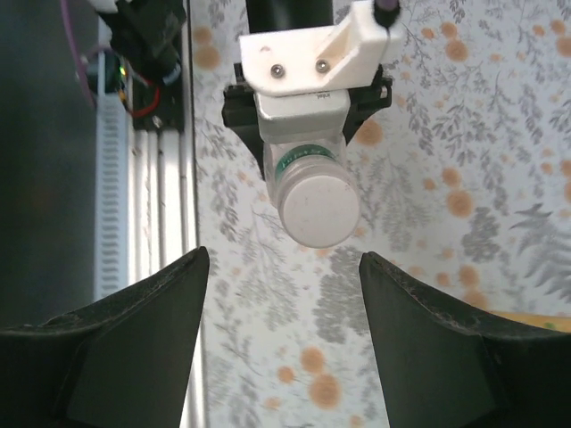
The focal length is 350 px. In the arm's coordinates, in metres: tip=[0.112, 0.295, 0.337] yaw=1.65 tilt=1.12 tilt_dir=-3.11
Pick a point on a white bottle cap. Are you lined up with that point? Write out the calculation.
White bottle cap: pixel (319, 212)
Going straight down, the gripper lands at: (261, 286)
Offset right in the picture ≈ 0.018 m
Offset up in the picture ≈ 0.023 m
Picture right, in the arm's axes = (cos(yaw), sin(yaw)) = (cos(1.65), sin(1.65)) = (-0.079, 0.997)
Picture up, in the arm's axes = (-sin(yaw), cos(yaw)) = (-0.997, -0.079)
Move = offset right × picture right + offset up × picture up = 0.018 × (-0.079, 0.997) + 0.023 × (-0.997, -0.079) = (-0.024, 0.016) m
New position = tip + move = (0.112, 0.295) + (-0.024, 0.016) = (0.088, 0.311) m
Distance to move = √((-0.024)² + 0.016²) = 0.029 m
Lined up (within 0.02 m)? 0.029 ≥ 0.02, so no
